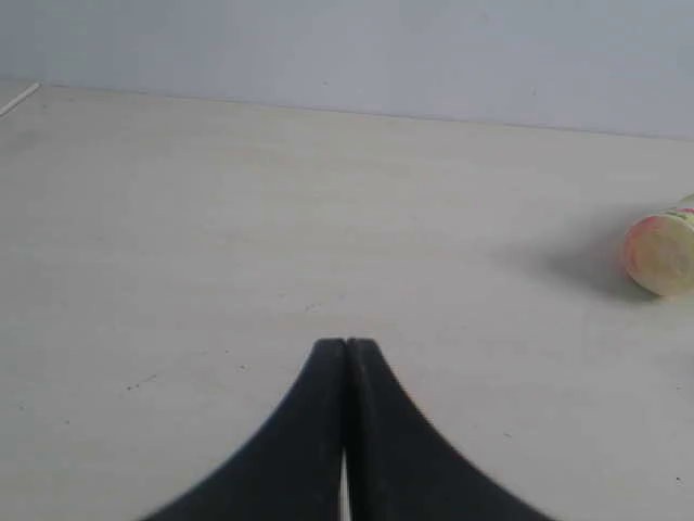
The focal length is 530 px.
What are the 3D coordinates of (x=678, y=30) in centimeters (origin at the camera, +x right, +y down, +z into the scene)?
(39.1, -24.1, 63.2)

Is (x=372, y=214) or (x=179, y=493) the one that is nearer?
(x=179, y=493)

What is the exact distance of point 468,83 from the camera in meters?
0.659

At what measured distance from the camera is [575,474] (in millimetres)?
293

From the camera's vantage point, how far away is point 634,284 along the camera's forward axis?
1.427 feet

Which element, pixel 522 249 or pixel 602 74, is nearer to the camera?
pixel 522 249

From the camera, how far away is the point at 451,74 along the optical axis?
25.67 inches

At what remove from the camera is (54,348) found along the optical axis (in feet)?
1.104

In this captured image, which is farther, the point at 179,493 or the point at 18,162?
the point at 18,162

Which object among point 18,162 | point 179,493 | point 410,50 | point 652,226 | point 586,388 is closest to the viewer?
point 179,493

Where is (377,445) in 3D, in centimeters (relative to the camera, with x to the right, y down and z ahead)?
(0.5, 2.9, 7.6)

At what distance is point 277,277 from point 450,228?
16.8 cm

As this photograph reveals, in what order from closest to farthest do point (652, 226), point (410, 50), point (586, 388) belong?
1. point (586, 388)
2. point (652, 226)
3. point (410, 50)

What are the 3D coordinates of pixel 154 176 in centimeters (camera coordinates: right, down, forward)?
(-18.3, -5.8, 51.6)

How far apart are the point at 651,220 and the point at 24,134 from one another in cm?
60.0

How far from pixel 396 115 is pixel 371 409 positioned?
62.7 centimetres

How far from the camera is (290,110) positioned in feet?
2.222

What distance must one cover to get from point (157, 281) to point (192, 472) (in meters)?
0.158

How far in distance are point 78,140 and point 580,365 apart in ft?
1.696

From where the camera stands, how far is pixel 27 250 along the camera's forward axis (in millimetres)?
413

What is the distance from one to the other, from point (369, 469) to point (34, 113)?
0.665m

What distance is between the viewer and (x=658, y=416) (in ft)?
1.076

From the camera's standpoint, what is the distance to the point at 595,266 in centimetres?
45.0
